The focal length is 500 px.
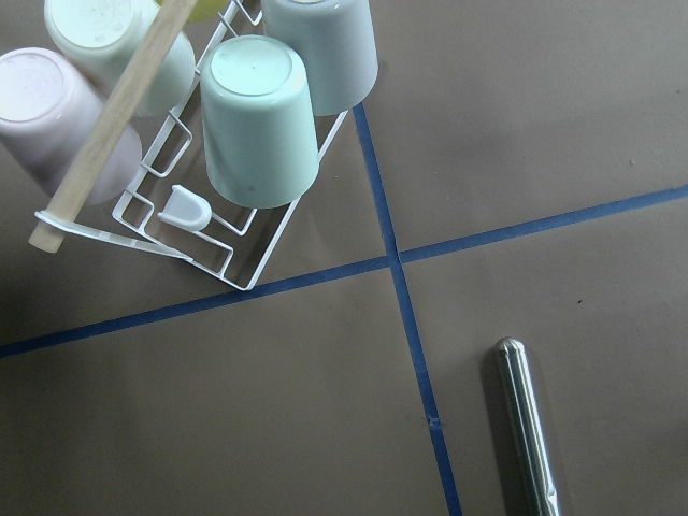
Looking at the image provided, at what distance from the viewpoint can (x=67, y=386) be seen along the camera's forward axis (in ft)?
1.36

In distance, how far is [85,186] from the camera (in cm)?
25.1

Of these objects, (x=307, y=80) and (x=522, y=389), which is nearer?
(x=307, y=80)

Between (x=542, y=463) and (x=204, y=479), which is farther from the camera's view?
(x=204, y=479)

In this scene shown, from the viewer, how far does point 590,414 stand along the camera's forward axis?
39.1 cm

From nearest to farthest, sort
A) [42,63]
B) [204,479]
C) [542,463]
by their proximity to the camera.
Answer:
[42,63], [542,463], [204,479]

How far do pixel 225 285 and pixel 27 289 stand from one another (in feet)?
0.56

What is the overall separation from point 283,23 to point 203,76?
53mm

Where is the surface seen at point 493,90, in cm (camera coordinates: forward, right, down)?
(41.5, 12.4, -14.1)

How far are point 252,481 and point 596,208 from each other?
13.92 inches

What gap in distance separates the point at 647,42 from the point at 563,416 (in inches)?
12.34

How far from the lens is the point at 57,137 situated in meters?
0.28

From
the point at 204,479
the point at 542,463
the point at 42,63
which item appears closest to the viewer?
the point at 42,63

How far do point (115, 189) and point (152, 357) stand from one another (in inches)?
5.84

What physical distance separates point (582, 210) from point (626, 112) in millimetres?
89

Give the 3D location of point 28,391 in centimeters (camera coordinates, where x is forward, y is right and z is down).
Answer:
(41.6, -26.4, 11.0)

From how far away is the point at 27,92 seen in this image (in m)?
0.27

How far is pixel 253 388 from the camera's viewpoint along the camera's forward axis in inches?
16.02

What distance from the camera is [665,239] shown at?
398 millimetres

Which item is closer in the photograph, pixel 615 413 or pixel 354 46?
pixel 354 46

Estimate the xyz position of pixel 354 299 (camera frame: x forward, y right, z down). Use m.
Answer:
(0.408, 0.008, 0.031)

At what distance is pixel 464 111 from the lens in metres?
0.41

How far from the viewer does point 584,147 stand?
407 mm
